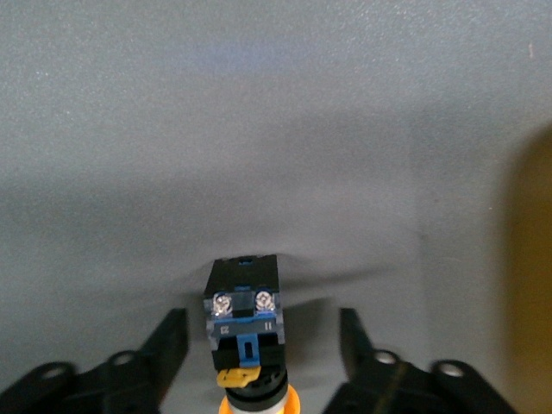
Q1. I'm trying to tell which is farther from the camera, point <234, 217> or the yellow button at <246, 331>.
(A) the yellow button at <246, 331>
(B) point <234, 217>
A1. B

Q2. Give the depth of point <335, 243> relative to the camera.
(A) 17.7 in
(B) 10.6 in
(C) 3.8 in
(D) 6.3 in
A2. D

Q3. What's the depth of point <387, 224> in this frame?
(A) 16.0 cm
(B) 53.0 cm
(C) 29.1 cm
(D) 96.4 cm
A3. A

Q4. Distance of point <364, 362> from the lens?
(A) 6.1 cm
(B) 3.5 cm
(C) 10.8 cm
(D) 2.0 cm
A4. C

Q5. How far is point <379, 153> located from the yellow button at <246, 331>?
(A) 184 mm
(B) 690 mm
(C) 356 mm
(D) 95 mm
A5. D

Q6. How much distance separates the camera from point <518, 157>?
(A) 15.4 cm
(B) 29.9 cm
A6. A

